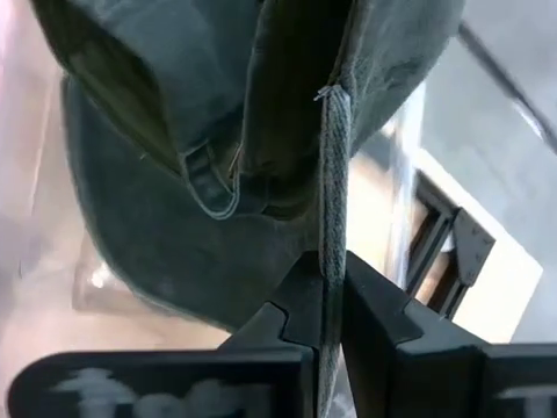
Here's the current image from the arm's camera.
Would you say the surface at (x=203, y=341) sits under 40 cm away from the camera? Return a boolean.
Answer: True
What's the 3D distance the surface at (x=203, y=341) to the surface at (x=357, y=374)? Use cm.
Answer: 25.3 cm.
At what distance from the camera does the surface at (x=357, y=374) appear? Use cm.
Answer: 8.0 cm.
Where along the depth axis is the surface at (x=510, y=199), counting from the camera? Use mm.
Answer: 1515 mm.
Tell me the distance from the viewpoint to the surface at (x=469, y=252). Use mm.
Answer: 369 mm.
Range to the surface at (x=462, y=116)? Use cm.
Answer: 141.9 cm.
